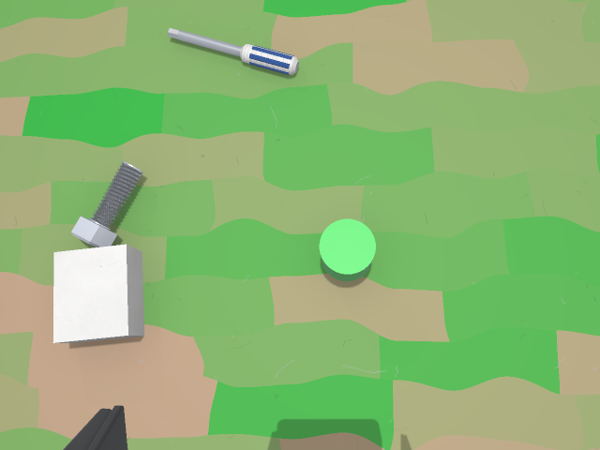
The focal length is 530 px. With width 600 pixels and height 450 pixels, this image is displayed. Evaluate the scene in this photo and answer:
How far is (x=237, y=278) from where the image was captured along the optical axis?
1.396ft

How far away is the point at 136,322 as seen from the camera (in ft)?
1.34

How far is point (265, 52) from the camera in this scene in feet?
1.48

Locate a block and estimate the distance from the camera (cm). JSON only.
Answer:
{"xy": [97, 294], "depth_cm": 39.7}

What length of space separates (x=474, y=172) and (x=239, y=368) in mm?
247

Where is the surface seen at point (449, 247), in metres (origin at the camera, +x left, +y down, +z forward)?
(-0.119, 0.018, 0.418)

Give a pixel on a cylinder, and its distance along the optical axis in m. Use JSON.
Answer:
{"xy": [347, 249], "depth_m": 0.378}

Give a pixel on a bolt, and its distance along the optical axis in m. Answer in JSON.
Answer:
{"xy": [108, 210], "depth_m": 0.424}

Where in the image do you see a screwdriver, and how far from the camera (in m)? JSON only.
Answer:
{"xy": [244, 52], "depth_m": 0.452}

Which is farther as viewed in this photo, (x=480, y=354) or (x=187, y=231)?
(x=187, y=231)

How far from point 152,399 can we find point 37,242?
0.17 meters

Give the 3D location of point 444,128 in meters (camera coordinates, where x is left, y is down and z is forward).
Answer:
(-0.121, -0.080, 0.440)

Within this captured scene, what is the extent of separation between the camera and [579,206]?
41.8 cm

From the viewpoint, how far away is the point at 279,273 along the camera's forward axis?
1.391 feet

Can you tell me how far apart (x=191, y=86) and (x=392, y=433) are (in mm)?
331

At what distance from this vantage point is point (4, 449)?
41.0cm

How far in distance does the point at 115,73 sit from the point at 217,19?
0.341ft

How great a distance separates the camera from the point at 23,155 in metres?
0.46

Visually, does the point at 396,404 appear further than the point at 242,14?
No

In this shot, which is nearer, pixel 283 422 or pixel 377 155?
pixel 283 422

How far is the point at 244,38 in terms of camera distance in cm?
47.2
